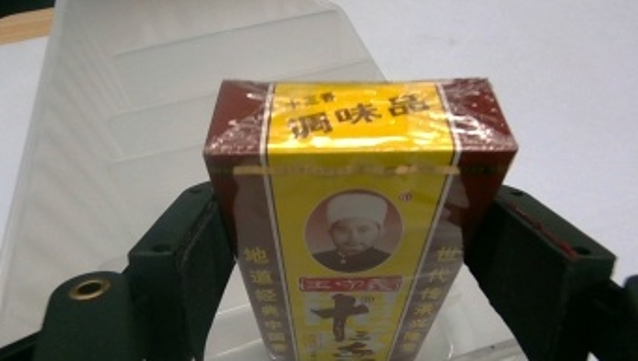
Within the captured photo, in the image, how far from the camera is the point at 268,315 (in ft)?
0.395

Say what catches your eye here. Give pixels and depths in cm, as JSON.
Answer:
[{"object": "translucent plastic container", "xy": [169, 64], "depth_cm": 22.2}]

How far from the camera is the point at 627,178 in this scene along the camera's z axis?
225 mm

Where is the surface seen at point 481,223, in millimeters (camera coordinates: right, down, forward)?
(36, 9, 90)

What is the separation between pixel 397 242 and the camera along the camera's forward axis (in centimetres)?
9.0

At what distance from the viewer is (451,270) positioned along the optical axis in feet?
0.323

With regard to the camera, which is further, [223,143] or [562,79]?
[562,79]

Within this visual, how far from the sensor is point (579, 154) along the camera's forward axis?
23.7cm

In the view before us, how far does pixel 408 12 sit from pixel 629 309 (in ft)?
1.040

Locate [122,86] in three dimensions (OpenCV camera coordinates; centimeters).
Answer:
(-10.8, -5.1, 22.0)

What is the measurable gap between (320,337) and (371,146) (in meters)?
0.090

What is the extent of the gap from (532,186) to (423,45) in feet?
0.451

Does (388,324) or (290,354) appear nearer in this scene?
(388,324)

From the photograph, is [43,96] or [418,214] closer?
[418,214]

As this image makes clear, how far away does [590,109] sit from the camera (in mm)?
259

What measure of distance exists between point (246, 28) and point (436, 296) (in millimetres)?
174

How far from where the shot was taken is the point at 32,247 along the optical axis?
0.116 metres

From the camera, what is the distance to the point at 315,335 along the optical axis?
0.453 ft
